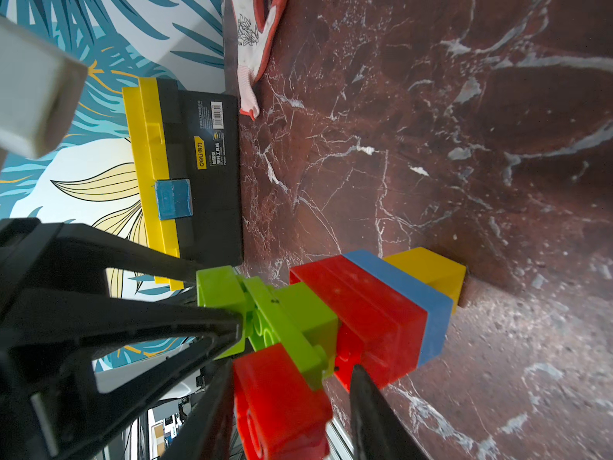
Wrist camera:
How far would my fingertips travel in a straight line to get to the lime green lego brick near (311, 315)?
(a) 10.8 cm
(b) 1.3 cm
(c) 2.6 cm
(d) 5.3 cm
(c)
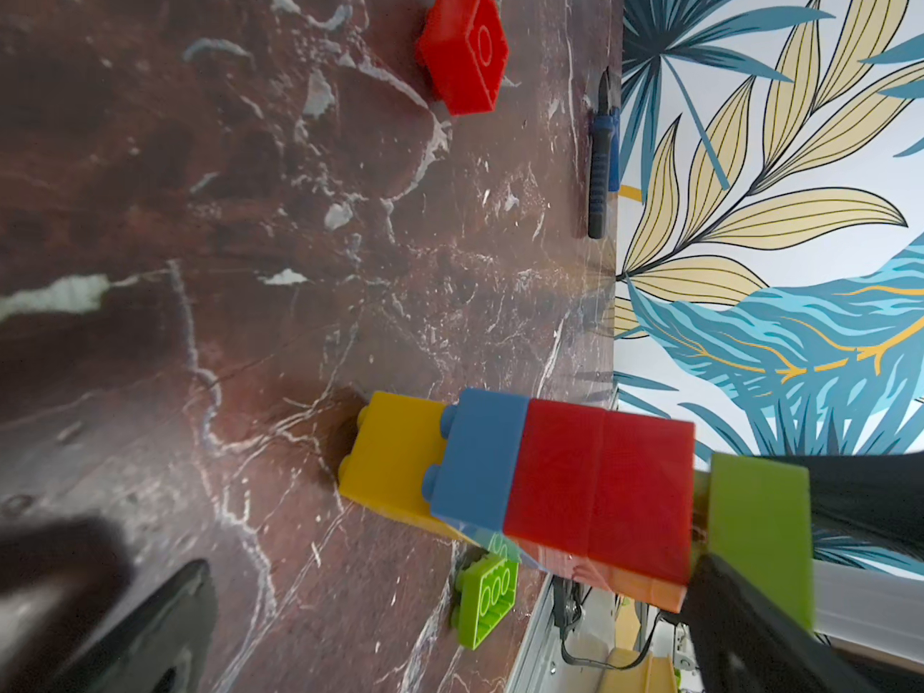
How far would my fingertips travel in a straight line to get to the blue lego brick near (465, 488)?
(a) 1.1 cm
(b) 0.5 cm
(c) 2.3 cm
(c)
